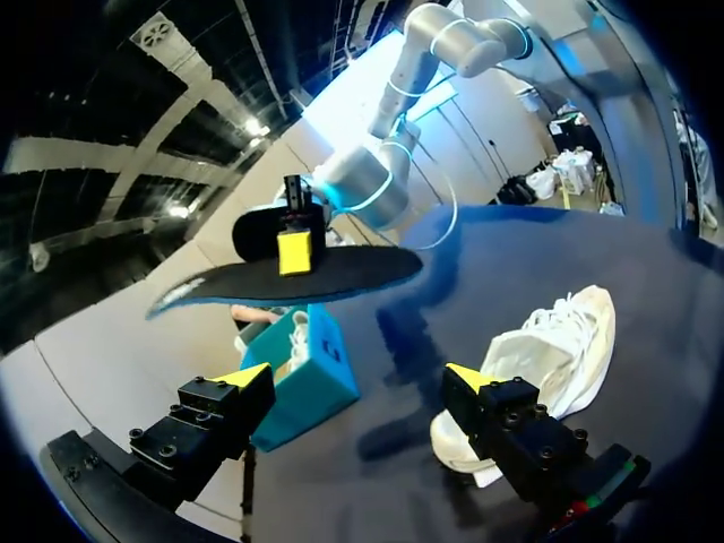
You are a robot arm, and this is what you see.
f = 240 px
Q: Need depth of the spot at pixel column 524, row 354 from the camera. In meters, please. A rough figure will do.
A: Maybe 0.22 meters.
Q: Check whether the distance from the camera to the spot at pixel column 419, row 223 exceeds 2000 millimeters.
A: No.
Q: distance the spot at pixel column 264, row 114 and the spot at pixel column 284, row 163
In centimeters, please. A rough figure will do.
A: Roughly 400 centimeters in a straight line.
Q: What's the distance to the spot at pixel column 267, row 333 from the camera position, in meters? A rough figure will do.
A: Approximately 0.74 meters.
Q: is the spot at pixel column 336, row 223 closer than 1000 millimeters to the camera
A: No.
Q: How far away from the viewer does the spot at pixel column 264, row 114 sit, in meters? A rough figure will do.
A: Around 4.43 meters.
